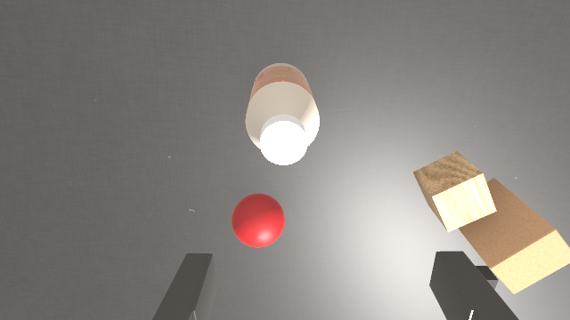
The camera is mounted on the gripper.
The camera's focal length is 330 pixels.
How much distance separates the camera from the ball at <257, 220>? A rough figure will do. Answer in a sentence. It's roughly 33 cm from the lens.
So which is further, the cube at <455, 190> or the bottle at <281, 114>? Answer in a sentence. The cube is the farther one.
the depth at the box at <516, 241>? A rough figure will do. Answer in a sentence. Its depth is about 31 cm.
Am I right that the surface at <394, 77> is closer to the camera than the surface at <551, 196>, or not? Yes
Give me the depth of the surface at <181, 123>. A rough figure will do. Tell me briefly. 33 cm.
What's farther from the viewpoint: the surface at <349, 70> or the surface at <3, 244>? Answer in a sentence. The surface at <3, 244> is the farther one.
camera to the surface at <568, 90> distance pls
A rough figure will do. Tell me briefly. Estimated at 33 cm.
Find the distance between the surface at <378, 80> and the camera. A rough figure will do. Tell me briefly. 32 cm or so.
